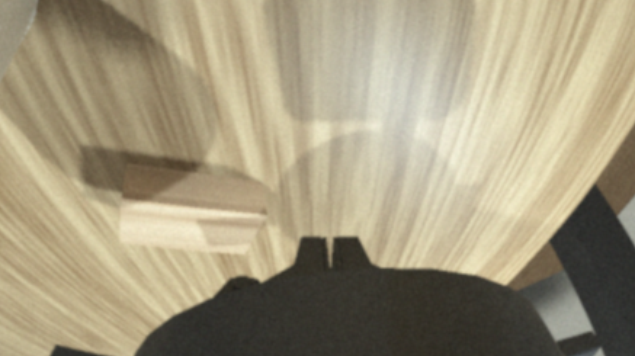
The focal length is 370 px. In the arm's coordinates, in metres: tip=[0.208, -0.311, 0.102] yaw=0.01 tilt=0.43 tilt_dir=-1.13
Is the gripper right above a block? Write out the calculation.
Block: pixel (189, 209)
Going straight down, the gripper lands at: (293, 130)
Offset right in the image ≈ -0.045 m
Offset up in the image ≈ -0.018 m
Image right, in the arm's axes = (cos(yaw), sin(yaw)) = (cos(0.01), sin(0.01)) = (1.000, 0.010)
Image up, in the arm's axes = (-sin(yaw), cos(yaw)) = (-0.010, 1.000)
Move = offset right × image right + offset up × image up = -0.045 × (1.000, 0.010) + (-0.018) × (-0.010, 1.000) = (-0.045, -0.018) m
Target = tip + move = (0.208, -0.311) + (-0.045, -0.018) = (0.163, -0.329) m
Length of the move = √((-0.045)² + (-0.018)²) = 0.048 m
Lined up (within 0.02 m)? 0.048 ≥ 0.02, so no
